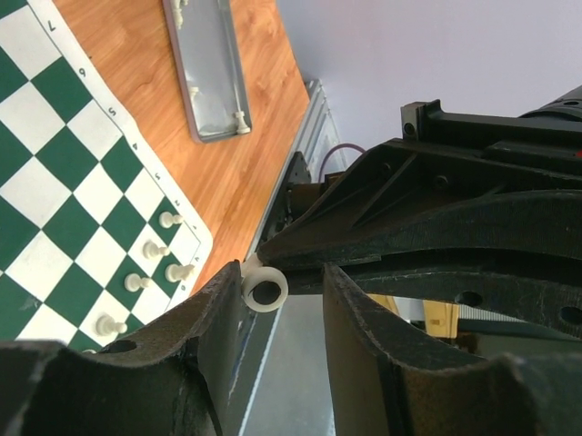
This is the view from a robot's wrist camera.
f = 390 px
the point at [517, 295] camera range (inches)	5.6
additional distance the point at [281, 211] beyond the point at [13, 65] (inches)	14.3
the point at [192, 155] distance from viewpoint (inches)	17.1
